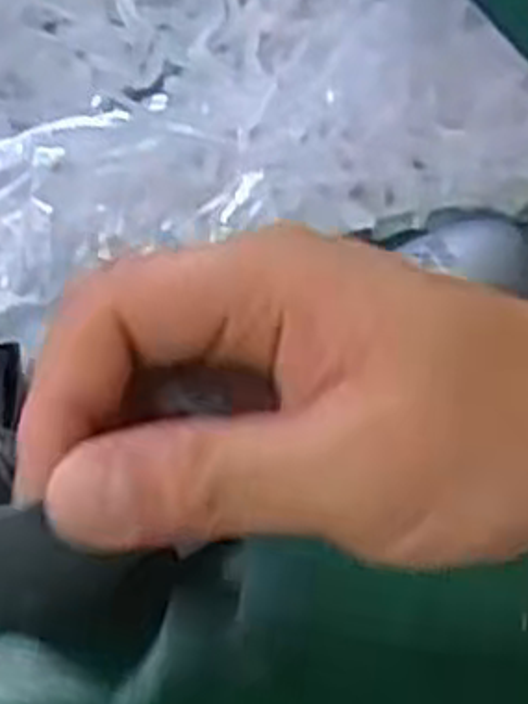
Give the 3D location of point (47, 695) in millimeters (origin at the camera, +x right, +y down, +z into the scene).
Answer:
(-59, 94, 349)

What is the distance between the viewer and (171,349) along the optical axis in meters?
0.286

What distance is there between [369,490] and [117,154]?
0.808 feet

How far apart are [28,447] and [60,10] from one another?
393 millimetres

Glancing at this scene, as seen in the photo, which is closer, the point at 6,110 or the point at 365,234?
the point at 365,234

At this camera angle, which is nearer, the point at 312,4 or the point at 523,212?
the point at 523,212

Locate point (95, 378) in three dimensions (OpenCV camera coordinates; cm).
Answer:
(-3.6, 0.6, 27.9)

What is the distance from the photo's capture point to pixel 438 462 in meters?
0.286

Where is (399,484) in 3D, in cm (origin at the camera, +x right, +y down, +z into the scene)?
(2.9, 2.9, 28.4)

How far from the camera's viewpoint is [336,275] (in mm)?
291

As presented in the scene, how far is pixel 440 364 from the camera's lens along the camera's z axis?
0.285 m

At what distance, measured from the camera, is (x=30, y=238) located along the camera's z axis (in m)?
0.439

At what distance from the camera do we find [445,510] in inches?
11.36

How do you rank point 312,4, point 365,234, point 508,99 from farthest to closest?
point 312,4 → point 508,99 → point 365,234

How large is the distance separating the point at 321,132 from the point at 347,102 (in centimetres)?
2.2

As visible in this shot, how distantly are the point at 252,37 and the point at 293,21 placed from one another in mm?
20

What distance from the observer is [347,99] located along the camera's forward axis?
0.548 metres

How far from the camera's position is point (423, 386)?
0.932 feet

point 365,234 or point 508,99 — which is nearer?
point 365,234

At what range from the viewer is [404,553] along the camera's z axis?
288 mm

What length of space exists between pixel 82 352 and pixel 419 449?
0.244 feet

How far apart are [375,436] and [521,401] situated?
3.4 centimetres

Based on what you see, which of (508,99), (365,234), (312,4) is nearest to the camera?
(365,234)
